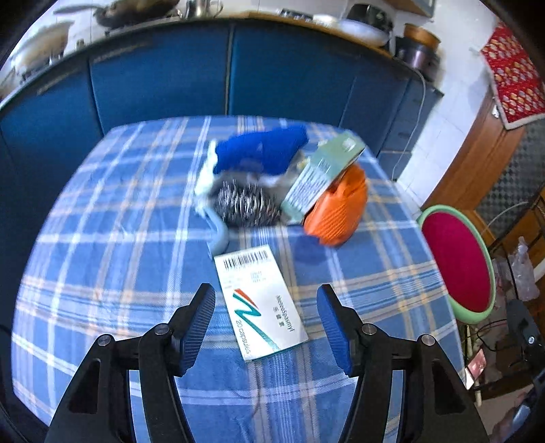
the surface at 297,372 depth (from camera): 14cm.
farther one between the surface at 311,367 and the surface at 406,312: The surface at 406,312.
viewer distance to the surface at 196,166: 27cm.
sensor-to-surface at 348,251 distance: 21cm.
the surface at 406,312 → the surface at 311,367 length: 12cm.
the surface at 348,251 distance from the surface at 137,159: 33cm.
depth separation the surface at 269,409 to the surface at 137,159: 16cm.
